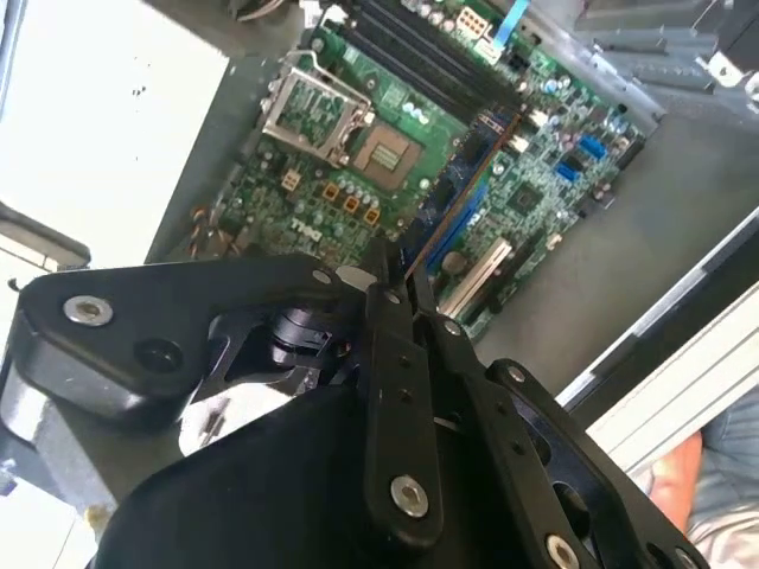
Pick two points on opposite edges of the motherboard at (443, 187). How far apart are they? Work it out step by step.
Real size ≈ 25.0 cm
Edges: (269, 86), (551, 250)
Size in pixels = √((551 - 269)² + (250 - 86)²) = 326 px
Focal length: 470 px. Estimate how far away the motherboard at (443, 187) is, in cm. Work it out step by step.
Distance from the camera = focal length · real size / size in pixels = 470 · 25.0 / 326 = 36.0 cm
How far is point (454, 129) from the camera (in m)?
0.344
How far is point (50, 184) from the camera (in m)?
0.219
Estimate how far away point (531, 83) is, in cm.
32.9
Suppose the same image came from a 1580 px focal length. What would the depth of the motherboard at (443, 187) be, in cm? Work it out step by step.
Distance from the camera = focal length · real size / size in pixels = 1580 · 25.0 / 326 = 121.2 cm
